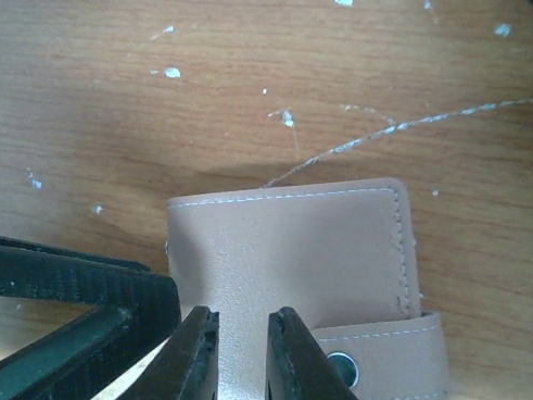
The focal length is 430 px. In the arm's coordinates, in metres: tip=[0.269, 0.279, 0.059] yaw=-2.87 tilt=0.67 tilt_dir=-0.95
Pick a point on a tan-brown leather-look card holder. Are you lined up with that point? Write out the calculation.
Tan-brown leather-look card holder: at (321, 250)
Going straight down, the gripper lands at: (274, 306)
Offset right in the picture ~ 0.014 m
Offset up in the picture ~ 0.017 m
Picture right, in the arm's axes = (cos(yaw), sin(yaw)) = (cos(-2.87), sin(-2.87)) = (-0.963, -0.268)
Picture up, in the arm's axes = (-sin(yaw), cos(yaw)) = (0.268, -0.963)
Move = offset right * picture right + offset up * picture up = 0.014 * (-0.963, -0.268) + 0.017 * (0.268, -0.963) = (-0.009, -0.020) m
Target = tip + move = (0.269, 0.279) + (-0.009, -0.020) = (0.260, 0.259) m
Length of the move = sqrt((-0.009)**2 + (-0.020)**2) = 0.022 m
Lined up (within 0.02 m)? 0.022 >= 0.02, so no
